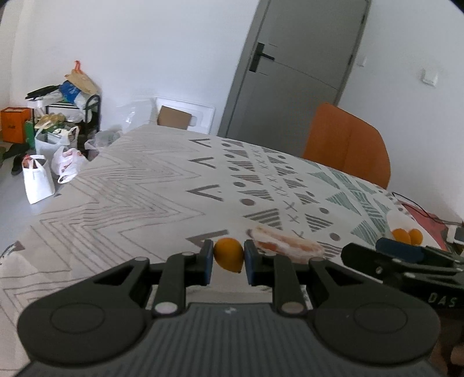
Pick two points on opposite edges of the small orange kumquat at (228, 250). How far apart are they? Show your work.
True size ≈ 2.3 cm
Edge pixels: (228, 237), (228, 271)
Apparent size = 271 - 237 = 34 px
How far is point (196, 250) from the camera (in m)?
0.190
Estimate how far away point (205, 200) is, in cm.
25.5
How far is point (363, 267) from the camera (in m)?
0.125
